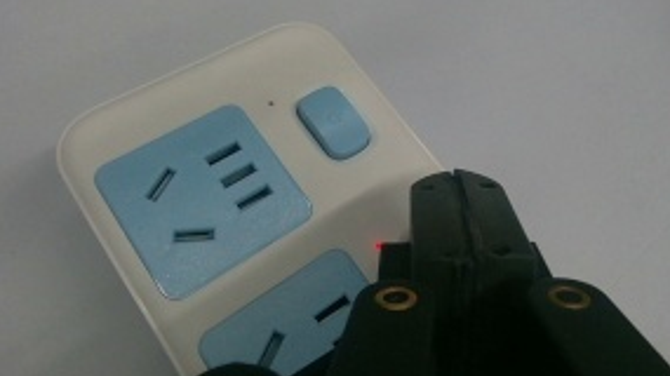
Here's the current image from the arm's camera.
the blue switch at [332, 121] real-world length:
1.8 centimetres
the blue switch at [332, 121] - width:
1.2 centimetres
